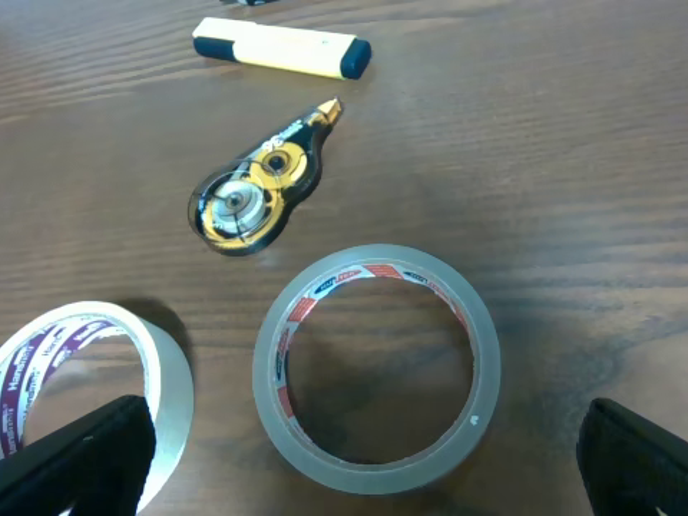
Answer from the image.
> If the gripper stays put, must the white tape roll at <86, 321> move to the right to align with it?
Yes.
> In the photo, is the grey tape roll at <379, 260> right or left of the white tape roll at <86, 321>?
right
